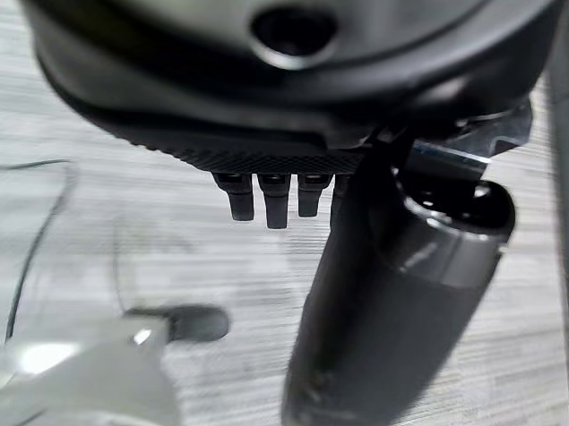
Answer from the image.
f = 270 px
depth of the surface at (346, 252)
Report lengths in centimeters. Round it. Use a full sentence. Seen from the camera, the surface at (346, 252) lies at a depth of 7 centimeters.
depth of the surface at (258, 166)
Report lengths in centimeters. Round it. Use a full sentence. The surface at (258, 166) appears at a camera distance of 9 centimeters.
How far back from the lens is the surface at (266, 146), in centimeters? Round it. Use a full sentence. The surface at (266, 146) has a depth from the camera of 7 centimeters.
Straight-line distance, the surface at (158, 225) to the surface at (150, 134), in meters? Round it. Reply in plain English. Straight-line distance, the surface at (158, 225) to the surface at (150, 134): 0.53 meters.
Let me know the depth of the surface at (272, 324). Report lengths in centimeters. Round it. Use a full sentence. The surface at (272, 324) appears at a camera distance of 57 centimeters.
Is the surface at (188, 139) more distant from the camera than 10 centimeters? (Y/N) N.
